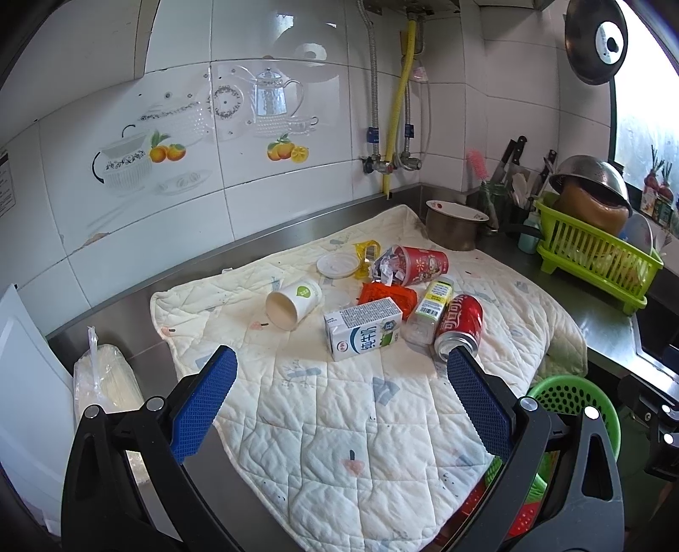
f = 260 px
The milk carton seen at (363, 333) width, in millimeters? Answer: I'd say 74mm.
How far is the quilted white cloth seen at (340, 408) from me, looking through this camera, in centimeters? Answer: 30cm.
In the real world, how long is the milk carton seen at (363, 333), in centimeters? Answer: Somewhere around 11cm.
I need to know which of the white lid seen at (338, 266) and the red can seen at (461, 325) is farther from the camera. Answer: Looks like the white lid.
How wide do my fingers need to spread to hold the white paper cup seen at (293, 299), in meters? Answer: 0.06m wide.
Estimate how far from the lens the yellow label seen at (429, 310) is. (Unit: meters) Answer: It's about 0.38m away.
